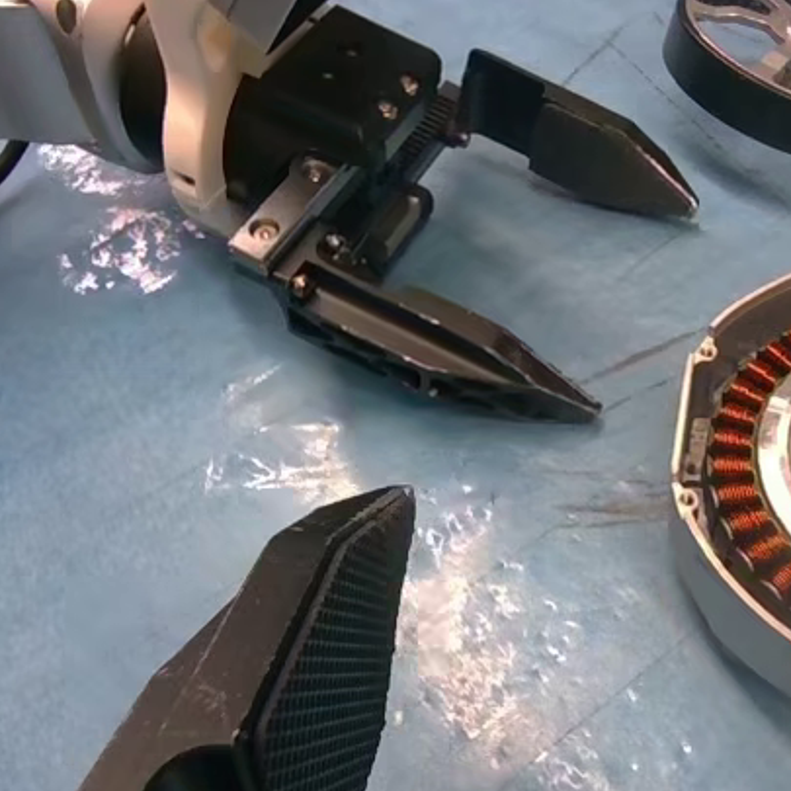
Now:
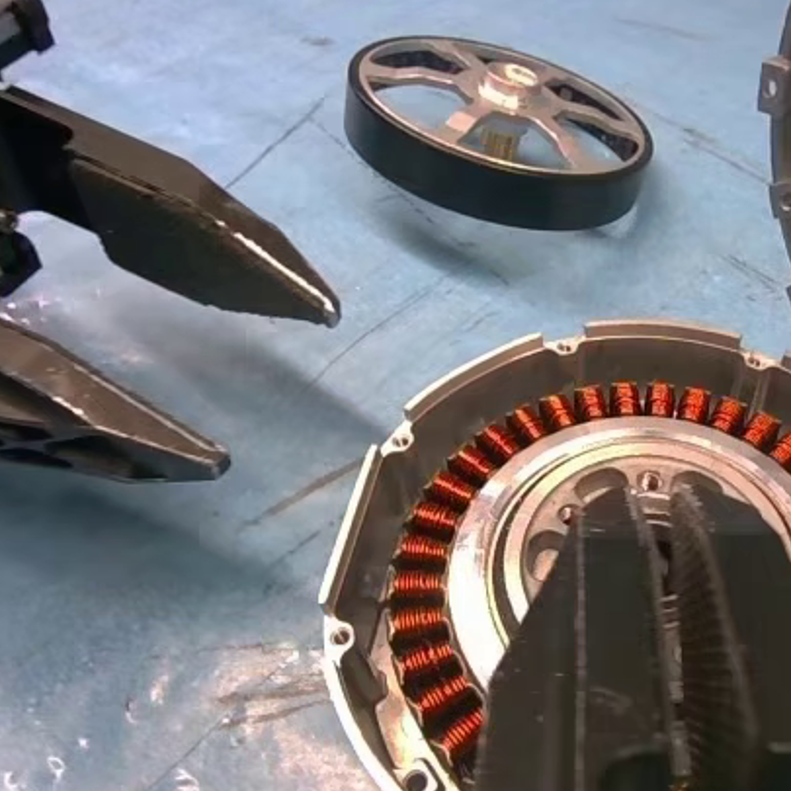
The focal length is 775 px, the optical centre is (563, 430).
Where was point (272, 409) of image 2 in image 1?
[590, 294]
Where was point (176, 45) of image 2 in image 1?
out of view
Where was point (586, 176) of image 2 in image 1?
out of view
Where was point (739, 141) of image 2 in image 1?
out of view
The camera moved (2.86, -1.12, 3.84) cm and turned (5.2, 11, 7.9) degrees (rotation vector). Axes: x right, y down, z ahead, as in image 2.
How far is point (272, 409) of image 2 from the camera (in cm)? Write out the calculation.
Same point in image 1: (590, 294)
Lens distortion: small
Corrected for the turn = (590, 294) rotated by (-5.2, -11, -7.9) degrees = (427, 372)
Shift in x = 427 − 272 = 155 px
Pixels from centre = 427 − 563 = -136 px
Depth = (focal length × move right − pixels from centre × move ahead) ÷ shift = (775 × 2.86 − (-136) × 3.84) ÷ 155 = (2216.5 − (-522.24)) ÷ 155 = 2738.74 ÷ 155 = 17.7 cm
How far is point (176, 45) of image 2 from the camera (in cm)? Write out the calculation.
Same point in image 1: out of view, so can't triangulate
Depth by eye ≈ 29.1 cm
